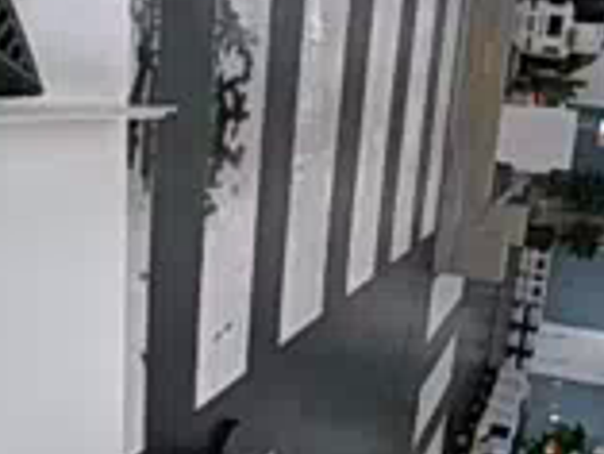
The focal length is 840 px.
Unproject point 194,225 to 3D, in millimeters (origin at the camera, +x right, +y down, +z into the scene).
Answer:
(-310, -1, 2452)

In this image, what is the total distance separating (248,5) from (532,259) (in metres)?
12.350

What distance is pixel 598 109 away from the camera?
13.670 metres

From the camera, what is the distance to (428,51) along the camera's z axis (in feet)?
17.361

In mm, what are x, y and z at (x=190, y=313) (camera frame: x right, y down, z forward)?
(-329, 261, 2486)

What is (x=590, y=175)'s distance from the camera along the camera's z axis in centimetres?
1377.3

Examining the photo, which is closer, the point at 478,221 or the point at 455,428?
the point at 478,221

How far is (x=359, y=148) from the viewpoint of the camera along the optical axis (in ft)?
13.244

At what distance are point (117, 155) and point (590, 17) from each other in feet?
30.967

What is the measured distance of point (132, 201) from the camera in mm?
2101

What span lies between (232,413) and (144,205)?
1061 mm

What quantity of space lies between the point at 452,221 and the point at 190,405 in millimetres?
4472

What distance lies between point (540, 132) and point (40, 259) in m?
8.513

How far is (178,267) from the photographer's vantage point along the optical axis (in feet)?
7.857

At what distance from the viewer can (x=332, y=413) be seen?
4267 mm

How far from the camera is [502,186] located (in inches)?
373.20

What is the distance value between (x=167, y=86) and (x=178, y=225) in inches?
15.53

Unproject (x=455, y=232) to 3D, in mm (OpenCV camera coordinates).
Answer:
(1250, 56, 6746)

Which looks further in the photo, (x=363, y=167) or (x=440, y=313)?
(x=440, y=313)

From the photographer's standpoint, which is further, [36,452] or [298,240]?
[298,240]

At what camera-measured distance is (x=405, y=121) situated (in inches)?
194.45

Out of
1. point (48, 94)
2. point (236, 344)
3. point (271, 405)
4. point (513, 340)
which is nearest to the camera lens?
point (48, 94)

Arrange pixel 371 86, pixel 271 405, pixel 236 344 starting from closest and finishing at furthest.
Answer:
1. pixel 236 344
2. pixel 271 405
3. pixel 371 86
